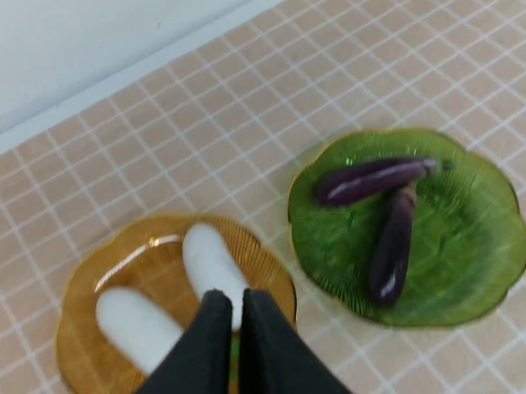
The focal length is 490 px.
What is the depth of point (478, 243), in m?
0.546
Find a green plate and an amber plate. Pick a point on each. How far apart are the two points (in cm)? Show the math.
Green plate: pixel (469, 247), depth ≈ 54.7 cm
Amber plate: pixel (138, 261), depth ≈ 55.5 cm
Gap across the image ≈ 36.7 cm
Depth gap = 55.5 − 54.7 = 0.8 cm
Distance = √(gap across the image² + depth gap²) = √(36.7² + 0.8²) = 36.7 cm
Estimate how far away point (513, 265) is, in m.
0.502
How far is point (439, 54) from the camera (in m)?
0.690
